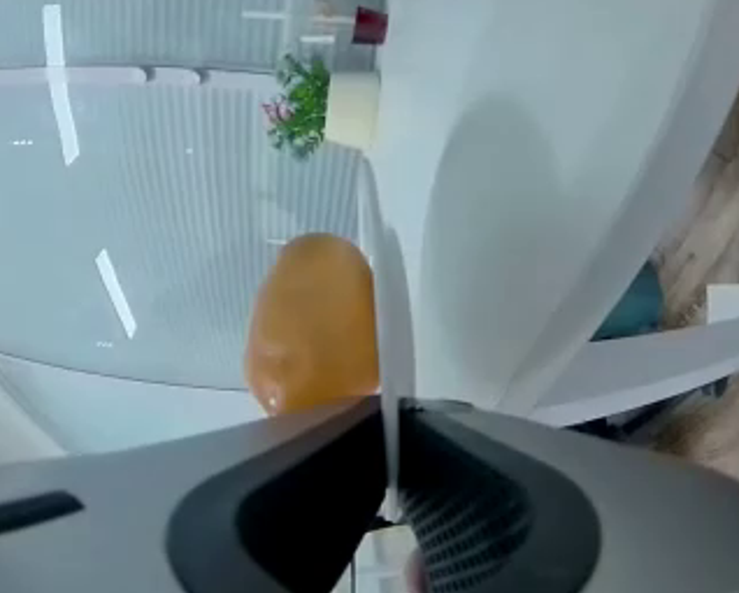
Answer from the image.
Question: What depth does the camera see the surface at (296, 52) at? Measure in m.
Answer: 0.473 metres

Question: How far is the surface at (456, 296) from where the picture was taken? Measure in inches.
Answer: 7.7 inches

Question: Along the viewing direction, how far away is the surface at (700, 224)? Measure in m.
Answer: 0.607 metres

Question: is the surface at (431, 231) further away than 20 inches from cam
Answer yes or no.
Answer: no

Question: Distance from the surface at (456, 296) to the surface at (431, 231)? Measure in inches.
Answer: 2.6 inches

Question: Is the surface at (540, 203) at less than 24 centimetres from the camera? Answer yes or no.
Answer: yes

